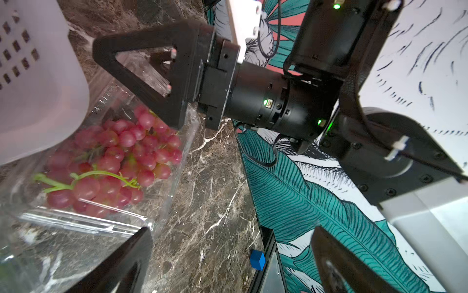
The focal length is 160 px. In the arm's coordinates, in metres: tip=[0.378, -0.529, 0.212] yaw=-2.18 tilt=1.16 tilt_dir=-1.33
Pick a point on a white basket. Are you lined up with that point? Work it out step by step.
White basket: at (54, 78)
Spot straight below the gripper: (99, 214)
Offset right in the image ≈ -0.075 m
Offset up in the image ≈ 0.092 m
Image right, in the arm's axes = (cos(yaw), sin(yaw)) = (cos(-2.18), sin(-2.18)) = (-0.572, -0.820)
Image up, in the arm's axes = (-sin(yaw), cos(yaw)) = (0.820, -0.572)
Move = offset right · image right + offset up · image up = -0.075 · (-0.572, -0.820) + 0.092 · (0.820, -0.572) = (0.118, 0.009) m
Goal = tip + move = (0.378, -0.529) + (0.118, 0.009) = (0.496, -0.520) m
Distance to move = √(0.118² + 0.009²) = 0.118 m
Lined up (within 0.02 m)? 0.118 ≥ 0.02, so no
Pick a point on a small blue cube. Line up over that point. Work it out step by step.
Small blue cube: at (257, 257)
Spot straight below the gripper: (99, 214)
Offset right in the image ≈ 0.381 m
Offset up in the image ≈ -0.138 m
Image right, in the arm's axes = (cos(yaw), sin(yaw)) = (cos(-2.18), sin(-2.18)) = (-0.572, -0.820)
Image up, in the arm's axes = (-sin(yaw), cos(yaw)) = (0.820, -0.572)
Move = offset right · image right + offset up · image up = 0.381 · (-0.572, -0.820) + (-0.138) · (0.820, -0.572) = (-0.331, -0.233) m
Goal = tip + move = (0.378, -0.529) + (-0.331, -0.233) = (0.047, -0.762) m
Distance to move = √((-0.331)² + (-0.233)²) = 0.405 m
Lined up to begin with (within 0.02 m)? 0.405 ≥ 0.02, so no
